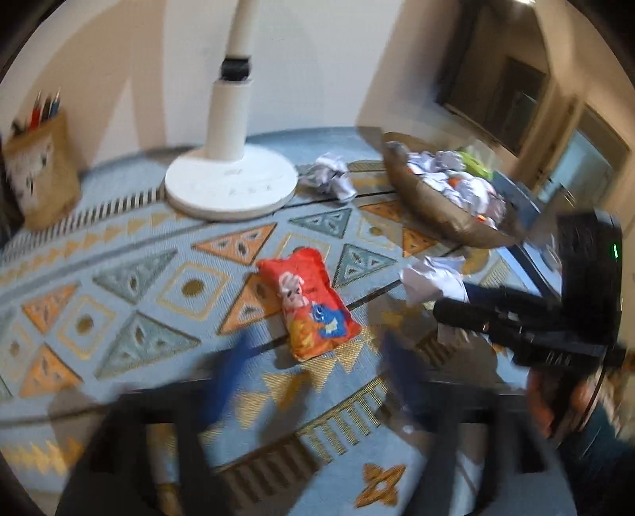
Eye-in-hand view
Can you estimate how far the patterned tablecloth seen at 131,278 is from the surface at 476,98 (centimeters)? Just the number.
66.7
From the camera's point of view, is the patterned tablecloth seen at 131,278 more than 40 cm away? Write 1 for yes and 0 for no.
0
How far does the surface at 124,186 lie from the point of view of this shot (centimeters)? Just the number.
21.8
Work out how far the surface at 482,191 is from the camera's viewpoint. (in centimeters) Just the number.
28.1
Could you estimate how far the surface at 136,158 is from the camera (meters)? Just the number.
0.245
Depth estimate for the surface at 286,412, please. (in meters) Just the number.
0.130
